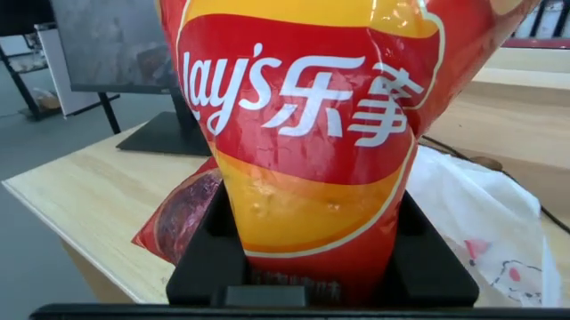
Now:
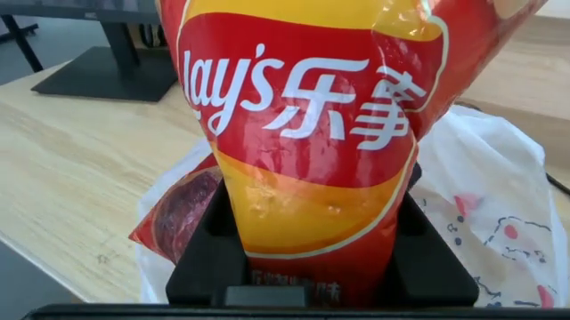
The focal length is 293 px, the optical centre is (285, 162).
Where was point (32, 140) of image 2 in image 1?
[114, 186]
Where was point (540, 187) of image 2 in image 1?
[536, 233]
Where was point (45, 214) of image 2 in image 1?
[123, 244]
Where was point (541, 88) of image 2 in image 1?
[557, 146]
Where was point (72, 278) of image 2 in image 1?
[142, 296]
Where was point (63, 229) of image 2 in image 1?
[136, 257]
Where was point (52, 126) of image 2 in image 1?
[130, 175]
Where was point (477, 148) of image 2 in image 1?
[478, 199]
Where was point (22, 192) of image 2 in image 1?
[107, 226]
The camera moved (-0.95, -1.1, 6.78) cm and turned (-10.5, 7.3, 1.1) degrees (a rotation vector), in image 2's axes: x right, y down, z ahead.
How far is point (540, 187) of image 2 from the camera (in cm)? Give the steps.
Same point in image 1: (536, 233)
Lens distortion: small
Corrected for the turn = (536, 233) rotated by (10.5, -7.3, -1.1) degrees = (473, 170)
Shift in x = 473 − 540 = -67 px
Pixels from centre = 473 − 285 = 188 px
Depth = (focal length × move right − pixels from centre × move ahead) ÷ shift = (293 × (-0.95) − 188 × 6.78) ÷ (-67) = (-278.35 − 1274.64) ÷ (-67) = -1552.99 ÷ (-67) = 23.2 cm
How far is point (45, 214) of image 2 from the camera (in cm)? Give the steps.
Same point in image 1: (123, 244)
Lens distortion: small
Corrected for the turn = (123, 244) rotated by (10.5, -7.3, -1.1) degrees = (79, 196)
Shift in x = 79 − 45 = 34 px
Pixels from centre = 79 − 285 = -206 px
Depth = (focal length × move right − pixels from centre × move ahead) ÷ shift = (293 × (-0.95) − (-206) × 6.78) ÷ 34 = (-278.35 − (-1396.68)) ÷ 34 = 1118.33 ÷ 34 = 32.9 cm
